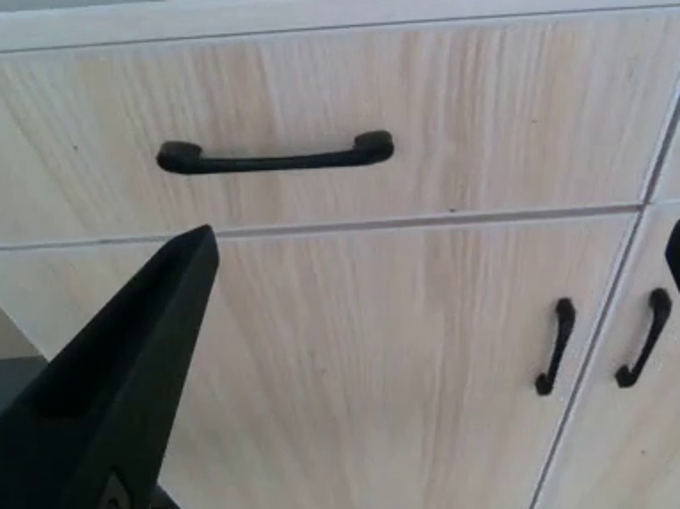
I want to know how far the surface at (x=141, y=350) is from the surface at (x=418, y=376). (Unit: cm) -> 49.8 cm.
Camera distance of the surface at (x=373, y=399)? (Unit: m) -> 0.591 m.
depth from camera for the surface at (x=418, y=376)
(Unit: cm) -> 56.2 cm.
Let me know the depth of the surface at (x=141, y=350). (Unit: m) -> 0.088 m.
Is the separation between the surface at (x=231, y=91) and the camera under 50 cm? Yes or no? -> Yes.
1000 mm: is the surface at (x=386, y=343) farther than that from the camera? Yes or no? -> No.
